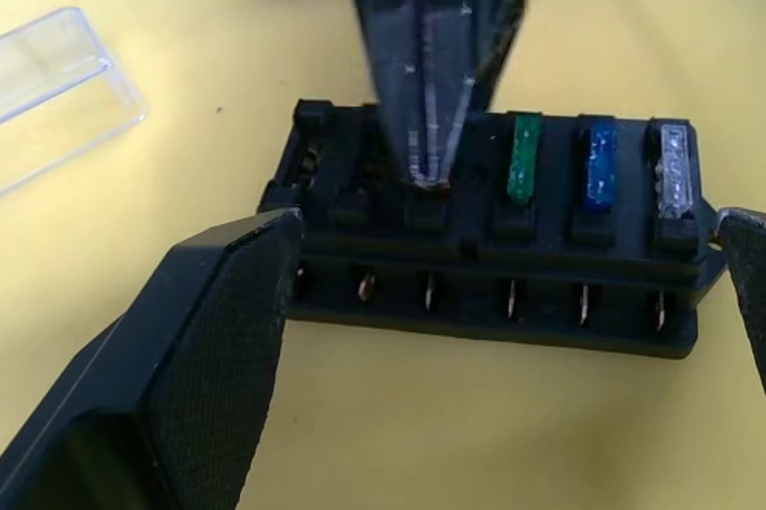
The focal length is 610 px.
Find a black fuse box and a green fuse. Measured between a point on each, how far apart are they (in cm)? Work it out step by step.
Black fuse box: pixel (452, 261), depth: about 11.9 cm
Green fuse: pixel (528, 122), depth: about 12.4 cm
Offset across the image: about 3.1 cm
Depth offset = 12.4 - 11.9 = 0.5 cm
Total distance = sqrt(offset across the image^2 + depth offset^2) = sqrt(3.1^2 + 0.5^2) = 3.1 cm
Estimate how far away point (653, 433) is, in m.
0.120
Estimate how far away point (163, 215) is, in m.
0.160
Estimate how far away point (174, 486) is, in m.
0.060
